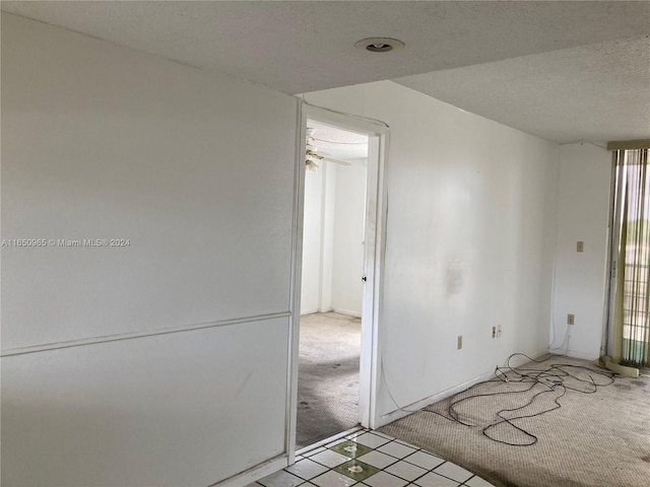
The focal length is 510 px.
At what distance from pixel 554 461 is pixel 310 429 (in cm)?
149

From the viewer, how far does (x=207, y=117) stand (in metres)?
2.33

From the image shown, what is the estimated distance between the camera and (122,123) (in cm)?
204

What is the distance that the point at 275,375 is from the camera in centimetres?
276

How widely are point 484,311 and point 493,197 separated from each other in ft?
3.34

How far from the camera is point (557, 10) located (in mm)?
1507

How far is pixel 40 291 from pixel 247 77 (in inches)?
51.4

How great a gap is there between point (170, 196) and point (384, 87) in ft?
5.83

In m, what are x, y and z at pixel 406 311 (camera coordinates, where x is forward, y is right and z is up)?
(3.65, 0.59, -0.49)

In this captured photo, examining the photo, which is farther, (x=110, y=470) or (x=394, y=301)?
(x=394, y=301)

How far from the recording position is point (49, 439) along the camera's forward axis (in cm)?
189

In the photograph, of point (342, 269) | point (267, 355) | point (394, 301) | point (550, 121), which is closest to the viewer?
point (267, 355)

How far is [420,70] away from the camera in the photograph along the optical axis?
218cm

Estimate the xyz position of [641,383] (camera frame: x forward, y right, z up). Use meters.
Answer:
(4.69, 2.92, -1.29)

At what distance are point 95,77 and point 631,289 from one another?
5252 millimetres

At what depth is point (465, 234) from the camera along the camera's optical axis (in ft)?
13.8

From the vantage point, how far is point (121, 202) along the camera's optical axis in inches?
81.0

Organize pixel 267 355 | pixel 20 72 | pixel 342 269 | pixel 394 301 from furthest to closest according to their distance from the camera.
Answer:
pixel 342 269
pixel 394 301
pixel 267 355
pixel 20 72

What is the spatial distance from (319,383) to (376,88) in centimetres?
248

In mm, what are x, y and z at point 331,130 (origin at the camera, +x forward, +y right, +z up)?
(5309, 69, 1181)

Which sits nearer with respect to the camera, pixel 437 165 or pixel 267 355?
pixel 267 355

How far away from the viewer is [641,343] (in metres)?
5.12

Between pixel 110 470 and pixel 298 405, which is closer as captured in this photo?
pixel 110 470
